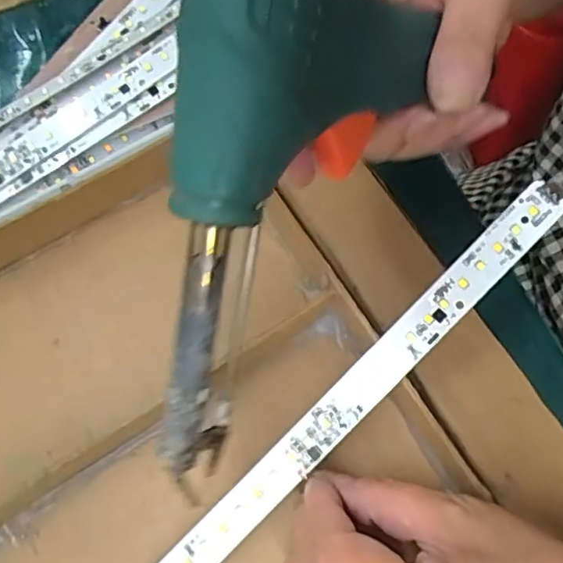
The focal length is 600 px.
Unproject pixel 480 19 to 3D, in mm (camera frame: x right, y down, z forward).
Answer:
(66, -86, 197)

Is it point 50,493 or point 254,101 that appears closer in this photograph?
point 254,101

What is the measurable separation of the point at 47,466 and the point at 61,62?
209mm

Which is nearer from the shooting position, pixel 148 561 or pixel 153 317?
pixel 148 561

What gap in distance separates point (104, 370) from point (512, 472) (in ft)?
0.630

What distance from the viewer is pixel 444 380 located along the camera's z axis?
27.9cm

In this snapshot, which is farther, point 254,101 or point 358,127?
point 358,127

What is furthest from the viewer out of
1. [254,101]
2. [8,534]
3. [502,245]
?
[8,534]

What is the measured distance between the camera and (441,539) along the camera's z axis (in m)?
0.200

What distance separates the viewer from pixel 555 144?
0.938ft

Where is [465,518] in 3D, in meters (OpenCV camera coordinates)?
(0.064, 0.082, 0.206)

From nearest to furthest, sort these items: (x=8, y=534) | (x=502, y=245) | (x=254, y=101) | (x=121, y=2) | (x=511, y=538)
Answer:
(x=254, y=101)
(x=511, y=538)
(x=502, y=245)
(x=8, y=534)
(x=121, y=2)

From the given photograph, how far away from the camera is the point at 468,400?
0.277 m

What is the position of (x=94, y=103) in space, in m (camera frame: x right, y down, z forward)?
(-0.093, -0.089, 0.308)

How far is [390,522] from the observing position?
21.8cm

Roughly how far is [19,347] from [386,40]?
21.2 cm

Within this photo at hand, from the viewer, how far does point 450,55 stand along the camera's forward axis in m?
0.200

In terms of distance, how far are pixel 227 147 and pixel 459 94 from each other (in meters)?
0.086

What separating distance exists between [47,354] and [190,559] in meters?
0.115

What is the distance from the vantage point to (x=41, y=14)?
0.351 metres

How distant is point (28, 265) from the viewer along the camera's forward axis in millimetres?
302

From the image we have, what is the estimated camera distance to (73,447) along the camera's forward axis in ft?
0.899

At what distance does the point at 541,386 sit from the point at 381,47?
0.173 meters
